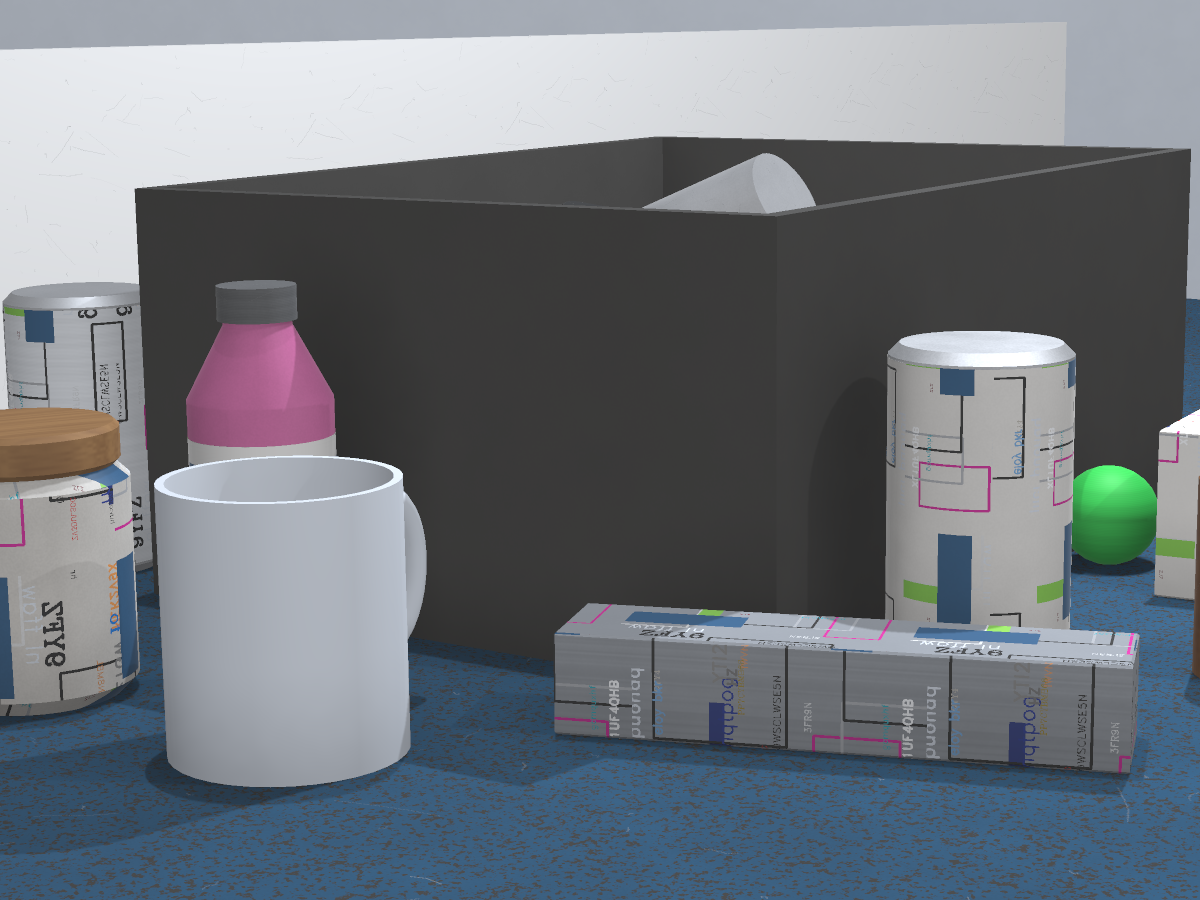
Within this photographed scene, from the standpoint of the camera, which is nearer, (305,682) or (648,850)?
(648,850)

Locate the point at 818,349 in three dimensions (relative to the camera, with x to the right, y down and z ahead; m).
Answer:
(0.077, -0.036, 0.847)

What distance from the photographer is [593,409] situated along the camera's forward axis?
868 millimetres

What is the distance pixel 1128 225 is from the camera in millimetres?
1082

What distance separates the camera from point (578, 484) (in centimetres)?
87.7

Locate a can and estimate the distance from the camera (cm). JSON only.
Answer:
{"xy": [980, 479], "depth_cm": 82.5}

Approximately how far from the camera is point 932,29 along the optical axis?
1.87 meters

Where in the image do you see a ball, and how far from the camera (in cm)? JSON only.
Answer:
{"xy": [1112, 515], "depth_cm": 101.4}

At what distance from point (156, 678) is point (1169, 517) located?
409mm

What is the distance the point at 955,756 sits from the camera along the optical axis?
77.1 cm

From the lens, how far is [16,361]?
1026mm

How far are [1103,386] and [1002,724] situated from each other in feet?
1.13

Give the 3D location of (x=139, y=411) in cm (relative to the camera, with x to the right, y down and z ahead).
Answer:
(-19.9, -1.7, 103.4)

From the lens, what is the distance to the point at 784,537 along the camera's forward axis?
0.84m

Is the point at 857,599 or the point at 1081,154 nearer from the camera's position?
the point at 857,599

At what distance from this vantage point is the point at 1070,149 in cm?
116.5

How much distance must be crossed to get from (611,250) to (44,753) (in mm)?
261

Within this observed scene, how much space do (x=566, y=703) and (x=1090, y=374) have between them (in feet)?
1.19

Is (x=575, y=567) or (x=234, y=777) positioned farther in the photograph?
(x=575, y=567)
